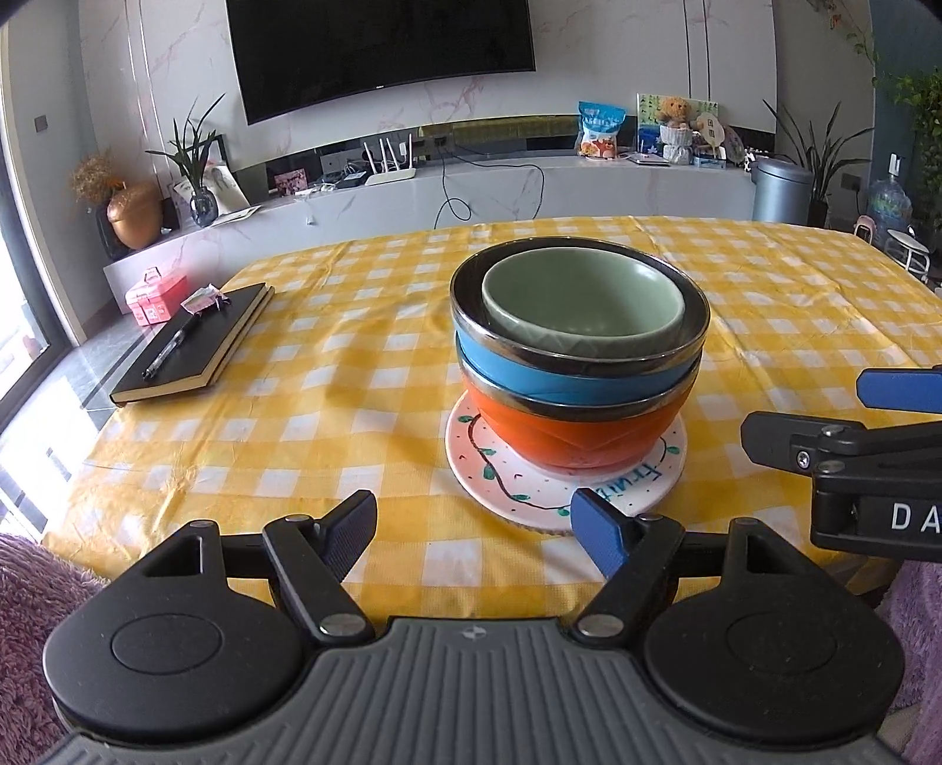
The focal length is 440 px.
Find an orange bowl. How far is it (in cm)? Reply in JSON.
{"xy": [557, 445], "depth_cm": 19.4}
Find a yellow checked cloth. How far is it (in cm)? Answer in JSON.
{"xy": [338, 394], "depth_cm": 33.7}
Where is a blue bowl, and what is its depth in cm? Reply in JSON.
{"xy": [528, 381], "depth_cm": 17.5}
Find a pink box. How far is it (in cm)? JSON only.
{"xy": [155, 298], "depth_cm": 151.2}
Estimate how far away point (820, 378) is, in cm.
29.2
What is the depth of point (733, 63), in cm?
126.4
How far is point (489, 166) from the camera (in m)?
1.517
